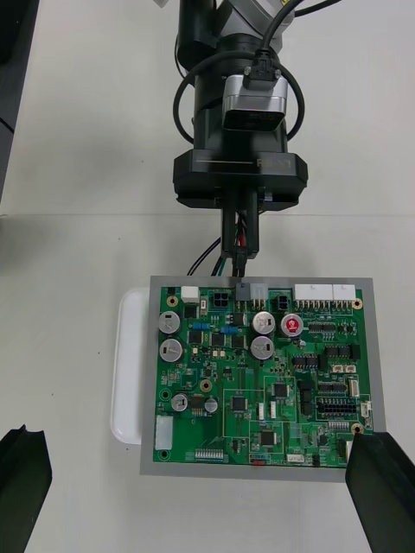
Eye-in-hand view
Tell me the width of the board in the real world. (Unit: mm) Approx. 168 mm
